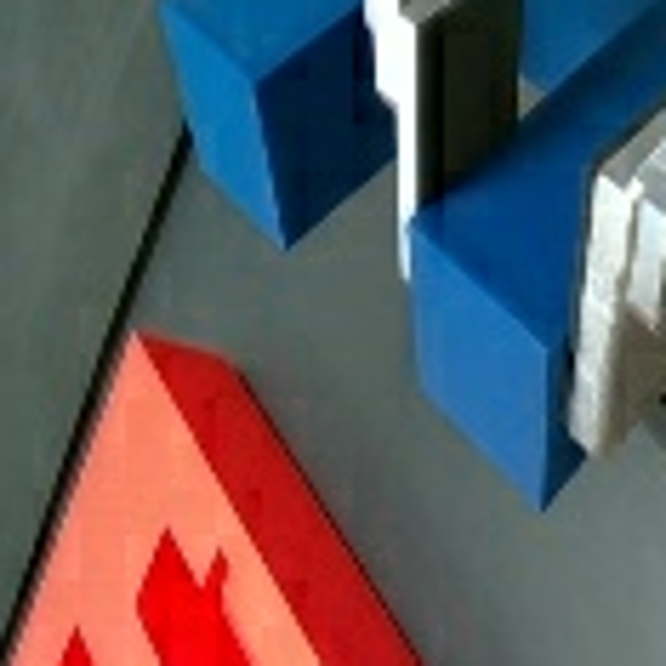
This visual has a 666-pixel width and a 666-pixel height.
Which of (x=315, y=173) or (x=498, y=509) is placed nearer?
(x=315, y=173)

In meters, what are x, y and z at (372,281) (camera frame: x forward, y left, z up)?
(0.385, -0.018, 0.016)

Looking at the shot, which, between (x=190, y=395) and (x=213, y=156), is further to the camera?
(x=190, y=395)

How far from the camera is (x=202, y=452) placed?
36.6 cm

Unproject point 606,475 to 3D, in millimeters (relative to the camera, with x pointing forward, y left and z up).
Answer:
(292, -93, -36)

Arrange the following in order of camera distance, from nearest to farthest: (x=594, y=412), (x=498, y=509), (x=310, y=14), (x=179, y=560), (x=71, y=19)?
(x=594, y=412), (x=310, y=14), (x=498, y=509), (x=179, y=560), (x=71, y=19)

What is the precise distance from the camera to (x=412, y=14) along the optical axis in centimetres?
14.7

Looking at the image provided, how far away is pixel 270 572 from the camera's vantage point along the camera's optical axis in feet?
1.074

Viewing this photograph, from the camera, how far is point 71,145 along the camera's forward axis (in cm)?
49.4

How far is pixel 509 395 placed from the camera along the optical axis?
6.06 inches

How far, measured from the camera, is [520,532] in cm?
31.3

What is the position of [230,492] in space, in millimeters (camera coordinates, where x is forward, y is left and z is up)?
(354, 39, -47)

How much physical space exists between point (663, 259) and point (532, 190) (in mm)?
48

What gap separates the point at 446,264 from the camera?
0.155 meters

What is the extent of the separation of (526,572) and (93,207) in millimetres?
292

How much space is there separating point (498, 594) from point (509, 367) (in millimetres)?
180

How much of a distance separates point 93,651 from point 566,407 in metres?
0.307

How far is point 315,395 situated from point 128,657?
115 millimetres

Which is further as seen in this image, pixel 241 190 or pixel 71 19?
pixel 71 19

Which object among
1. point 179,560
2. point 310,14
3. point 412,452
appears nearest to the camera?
point 310,14

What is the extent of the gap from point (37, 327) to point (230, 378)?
0.147m

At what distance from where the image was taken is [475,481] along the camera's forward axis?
1.086ft

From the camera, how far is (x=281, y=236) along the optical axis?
20.8 cm
